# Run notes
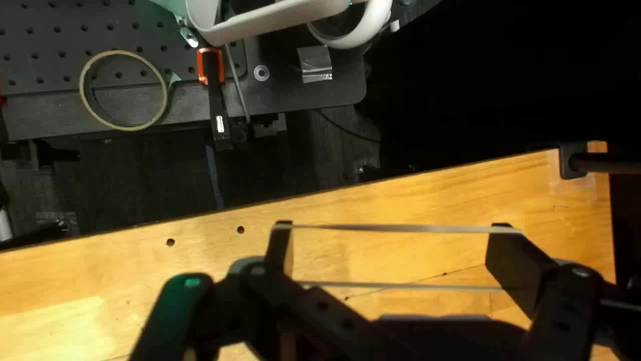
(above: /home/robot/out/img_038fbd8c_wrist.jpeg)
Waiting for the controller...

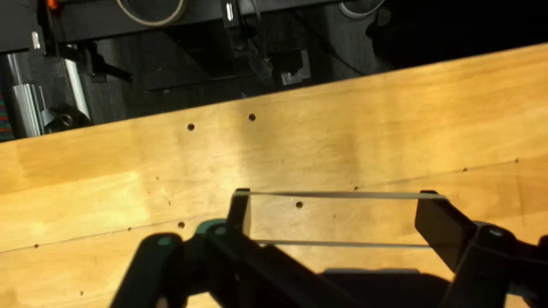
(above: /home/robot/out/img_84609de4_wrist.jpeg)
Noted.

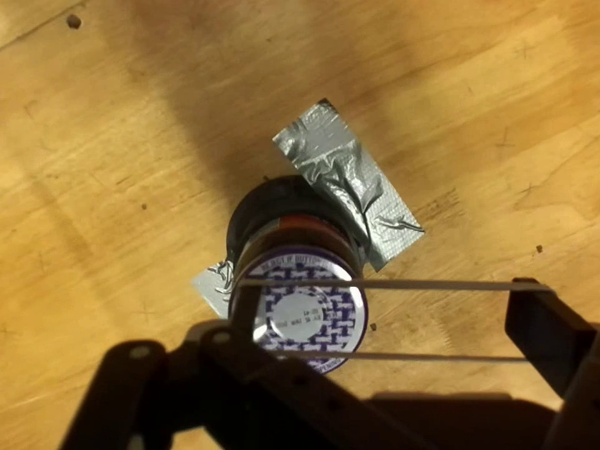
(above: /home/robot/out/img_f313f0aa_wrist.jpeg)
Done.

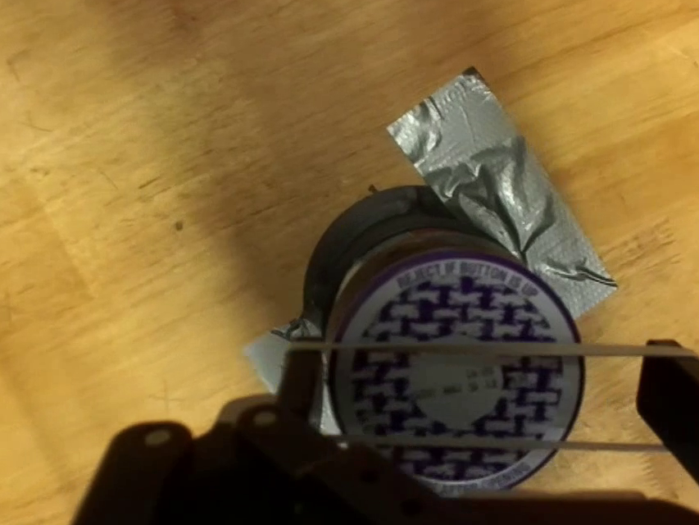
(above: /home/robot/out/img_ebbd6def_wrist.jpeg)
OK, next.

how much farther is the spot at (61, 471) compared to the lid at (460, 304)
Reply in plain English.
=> The distance from the camera to the spot at (61, 471) exceeds that to the lid at (460, 304) by 5.9 in.
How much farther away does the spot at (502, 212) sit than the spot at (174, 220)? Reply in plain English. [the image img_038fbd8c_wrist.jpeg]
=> The spot at (502, 212) is more remote from the camera than the spot at (174, 220) by 3.6 in.
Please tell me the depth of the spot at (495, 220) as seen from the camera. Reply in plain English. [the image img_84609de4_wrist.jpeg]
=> The camera is separated from the spot at (495, 220) by 16.5 in.
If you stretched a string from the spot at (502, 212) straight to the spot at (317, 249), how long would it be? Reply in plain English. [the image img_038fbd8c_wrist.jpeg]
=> The direct distance between the spot at (502, 212) and the spot at (317, 249) works out to 10.7 in.
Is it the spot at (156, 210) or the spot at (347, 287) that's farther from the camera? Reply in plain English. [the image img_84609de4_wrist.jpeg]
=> Of the spot at (156, 210) and the spot at (347, 287), the more remote from the camera is the spot at (156, 210).
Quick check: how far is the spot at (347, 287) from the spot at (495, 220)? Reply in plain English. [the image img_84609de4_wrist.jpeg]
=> The real-world distance between the spot at (347, 287) and the spot at (495, 220) is approximately 16.9 in.
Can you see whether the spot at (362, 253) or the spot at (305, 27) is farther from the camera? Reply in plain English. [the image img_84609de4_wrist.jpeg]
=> Depth comparison of the spot at (362, 253) and the spot at (305, 27): the farther is the spot at (305, 27).
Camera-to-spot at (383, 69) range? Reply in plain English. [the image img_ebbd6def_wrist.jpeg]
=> The distance from the camera to the spot at (383, 69) comes out to 10.9 in.
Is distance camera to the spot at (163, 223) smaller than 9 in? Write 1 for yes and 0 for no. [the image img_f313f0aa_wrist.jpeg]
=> 0
